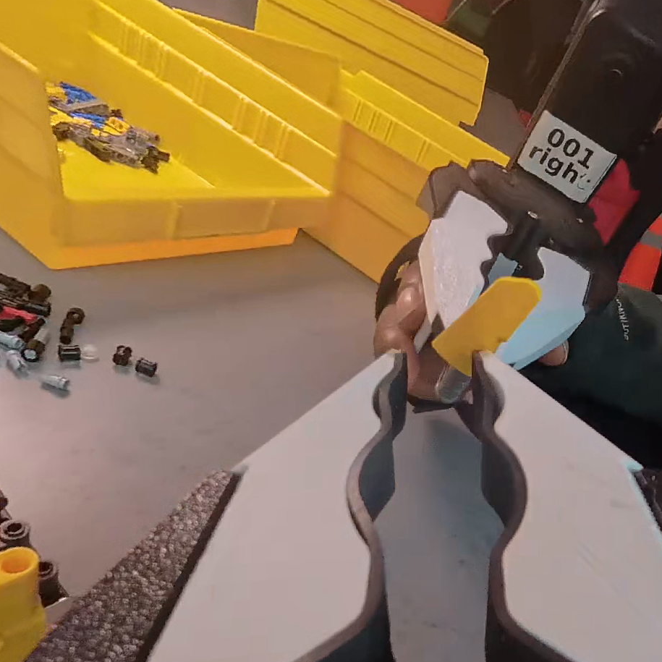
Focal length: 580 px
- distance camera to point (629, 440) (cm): 36.1
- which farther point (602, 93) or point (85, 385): point (85, 385)
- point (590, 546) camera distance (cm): 7.2
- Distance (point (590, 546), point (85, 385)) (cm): 26.0
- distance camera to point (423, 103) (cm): 77.5
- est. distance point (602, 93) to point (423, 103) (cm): 55.8
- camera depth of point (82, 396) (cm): 28.5
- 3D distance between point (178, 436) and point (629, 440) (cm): 28.4
